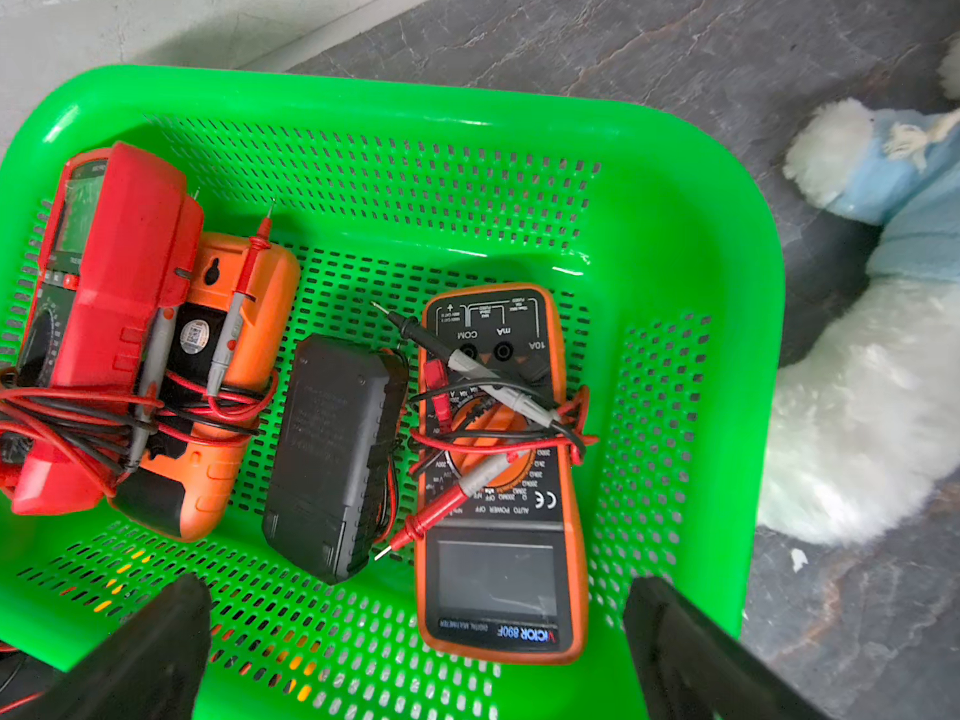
do i go right to grab the Victor multimeter at pixel [498, 559]? Answer yes or no.
Answer:
Yes.
Break down the path from the hand to the red multimeter at pixel [122, 232] into its three gripper-frame parts.
Answer:
148 mm left; 40 mm up; 146 mm forward.
How far should you strafe to line up with the orange multimeter at pixel [174, 494]?
Answer:
141 mm left.
